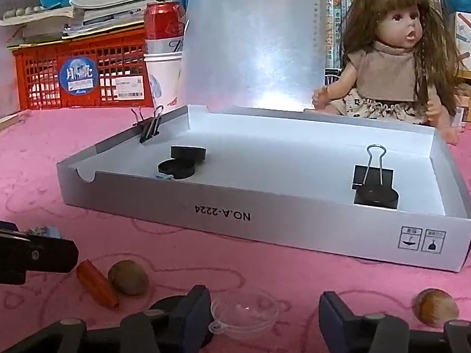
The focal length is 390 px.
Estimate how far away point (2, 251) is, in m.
0.128
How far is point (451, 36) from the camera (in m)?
0.484
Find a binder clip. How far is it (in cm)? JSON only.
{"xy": [373, 194], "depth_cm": 28.7}
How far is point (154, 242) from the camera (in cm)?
24.5
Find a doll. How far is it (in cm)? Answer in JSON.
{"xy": [399, 73], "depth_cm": 49.9}
